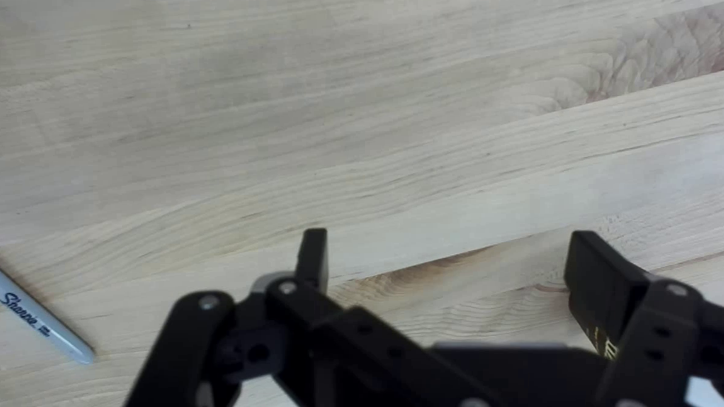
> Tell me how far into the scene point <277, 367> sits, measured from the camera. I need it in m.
0.117m
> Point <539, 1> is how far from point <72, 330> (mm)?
356mm
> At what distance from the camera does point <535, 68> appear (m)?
0.268m
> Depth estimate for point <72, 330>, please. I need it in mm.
296mm
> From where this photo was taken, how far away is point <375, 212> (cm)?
29.2cm
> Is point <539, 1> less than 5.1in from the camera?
no
